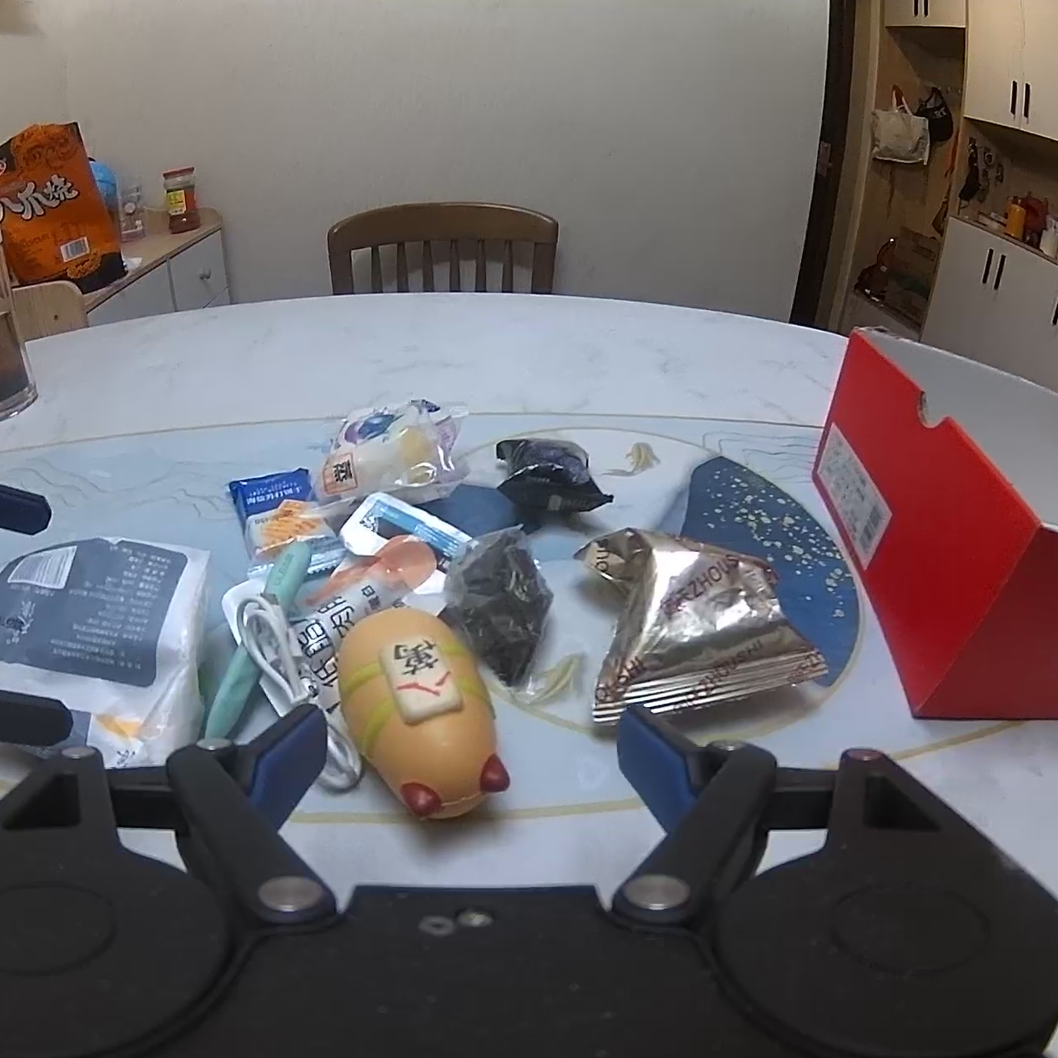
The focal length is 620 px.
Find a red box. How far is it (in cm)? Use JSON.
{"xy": [992, 509], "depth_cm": 18.1}
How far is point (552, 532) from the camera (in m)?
0.321
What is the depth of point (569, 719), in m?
0.231
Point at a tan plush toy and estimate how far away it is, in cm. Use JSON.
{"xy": [418, 713], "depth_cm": 17.5}
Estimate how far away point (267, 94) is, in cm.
90.5
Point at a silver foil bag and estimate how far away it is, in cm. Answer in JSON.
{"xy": [705, 630], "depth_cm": 21.8}
